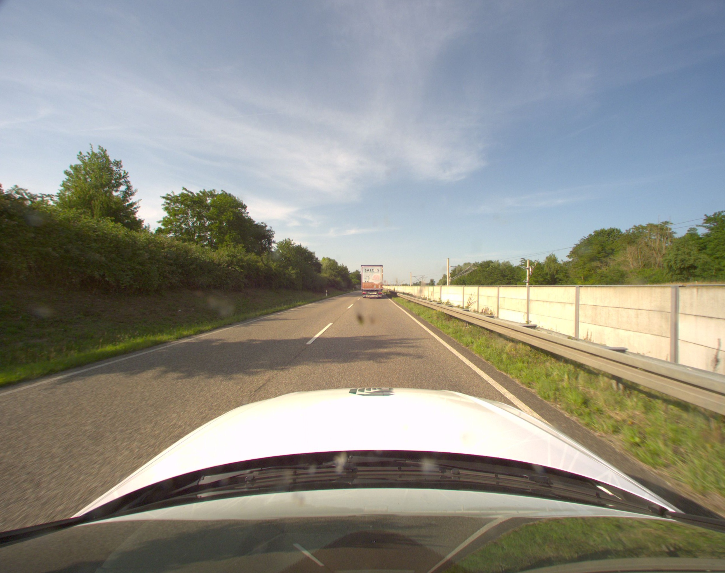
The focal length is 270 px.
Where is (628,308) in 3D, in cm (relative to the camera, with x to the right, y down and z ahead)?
(1221, 110, 1267)

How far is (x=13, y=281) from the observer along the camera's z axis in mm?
9002

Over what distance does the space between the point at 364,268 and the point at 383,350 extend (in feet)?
84.3

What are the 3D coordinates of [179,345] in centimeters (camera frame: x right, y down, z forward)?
(-507, 163, 734)

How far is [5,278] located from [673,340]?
24297mm

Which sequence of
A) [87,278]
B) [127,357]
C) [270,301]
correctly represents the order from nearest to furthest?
1. [127,357]
2. [87,278]
3. [270,301]

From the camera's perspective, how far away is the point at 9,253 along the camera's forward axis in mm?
8951

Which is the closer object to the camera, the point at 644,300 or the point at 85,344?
the point at 85,344

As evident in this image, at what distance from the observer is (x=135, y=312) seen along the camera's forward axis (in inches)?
440

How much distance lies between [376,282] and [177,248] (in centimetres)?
1953

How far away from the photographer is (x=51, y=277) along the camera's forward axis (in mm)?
10322

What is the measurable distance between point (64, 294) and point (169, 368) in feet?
29.1

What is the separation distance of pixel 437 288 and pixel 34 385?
4205 cm

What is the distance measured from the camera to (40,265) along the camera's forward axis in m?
9.90

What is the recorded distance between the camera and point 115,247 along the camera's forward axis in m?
12.9

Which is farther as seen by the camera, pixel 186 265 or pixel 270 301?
pixel 270 301

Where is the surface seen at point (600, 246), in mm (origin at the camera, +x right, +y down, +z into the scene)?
(67408, -11053, 78423)

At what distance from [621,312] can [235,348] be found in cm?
1674

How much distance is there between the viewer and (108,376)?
15.9 feet

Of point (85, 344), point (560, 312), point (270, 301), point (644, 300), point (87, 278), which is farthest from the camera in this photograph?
point (270, 301)

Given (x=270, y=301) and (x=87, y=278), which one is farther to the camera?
(x=270, y=301)

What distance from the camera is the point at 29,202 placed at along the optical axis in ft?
32.8

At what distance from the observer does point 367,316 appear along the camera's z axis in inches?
544
